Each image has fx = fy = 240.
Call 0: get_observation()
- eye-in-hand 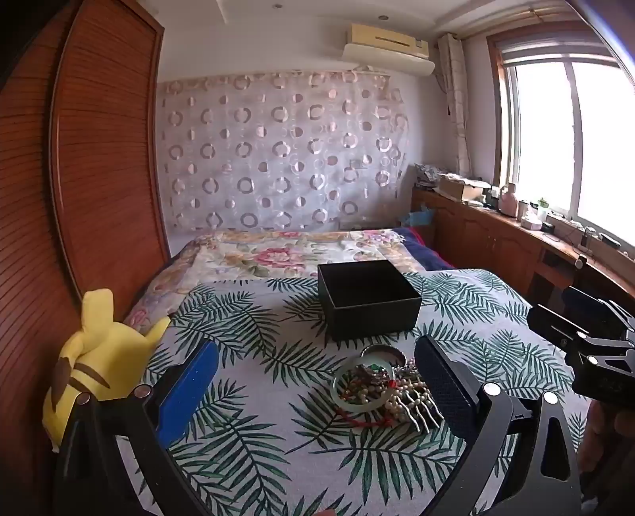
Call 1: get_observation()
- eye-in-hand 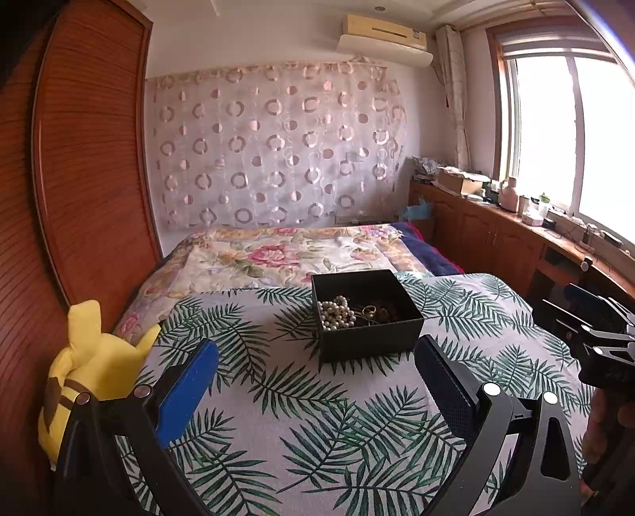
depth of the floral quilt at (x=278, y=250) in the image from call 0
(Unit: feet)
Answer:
Maybe 4.5 ft.
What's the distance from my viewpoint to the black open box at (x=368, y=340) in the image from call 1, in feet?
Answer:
It's about 0.9 ft away.
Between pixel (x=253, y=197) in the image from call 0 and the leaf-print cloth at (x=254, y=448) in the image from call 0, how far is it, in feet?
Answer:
Estimated: 6.9 ft.
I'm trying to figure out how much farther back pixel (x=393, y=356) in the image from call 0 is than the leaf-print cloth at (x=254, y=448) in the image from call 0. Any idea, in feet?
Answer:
It's 0.4 ft farther away.
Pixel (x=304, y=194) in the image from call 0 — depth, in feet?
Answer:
7.0 ft.
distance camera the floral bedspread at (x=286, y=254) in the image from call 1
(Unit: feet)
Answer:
It's 4.1 ft away.
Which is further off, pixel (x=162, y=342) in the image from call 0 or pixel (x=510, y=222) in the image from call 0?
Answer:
Pixel (x=510, y=222) in the image from call 0 is deeper.
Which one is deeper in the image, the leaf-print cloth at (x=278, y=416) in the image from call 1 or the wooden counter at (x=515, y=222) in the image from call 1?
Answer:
The wooden counter, I'd say.
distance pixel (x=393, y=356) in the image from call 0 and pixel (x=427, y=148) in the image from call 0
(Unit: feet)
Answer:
About 8.0 ft apart.
